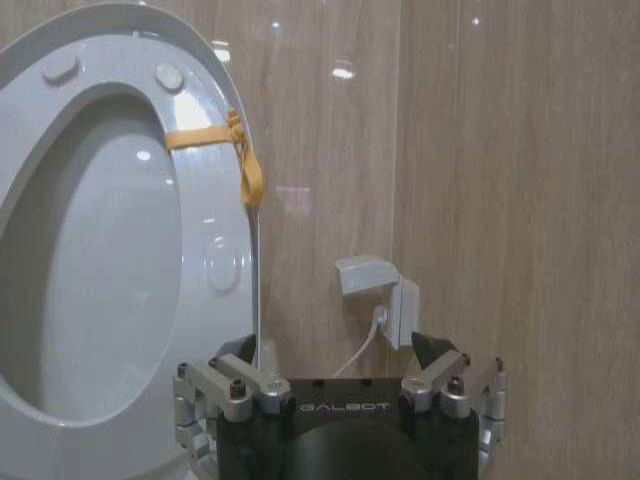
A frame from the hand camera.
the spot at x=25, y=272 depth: 39.4 centimeters
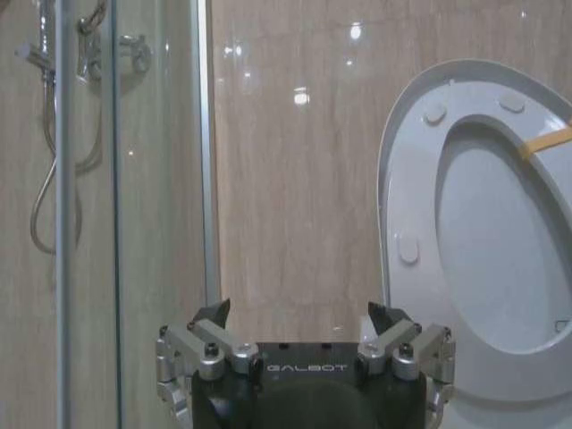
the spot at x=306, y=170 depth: 73.3 centimeters
